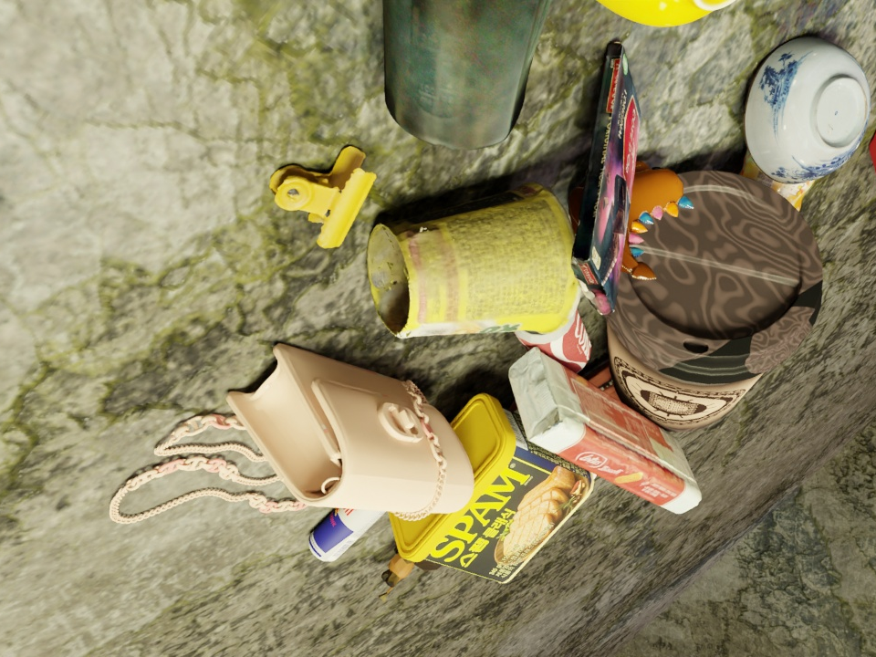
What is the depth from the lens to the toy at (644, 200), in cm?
59.6
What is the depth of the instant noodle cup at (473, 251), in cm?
52.2
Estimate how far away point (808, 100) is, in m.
0.623
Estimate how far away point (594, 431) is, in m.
0.684
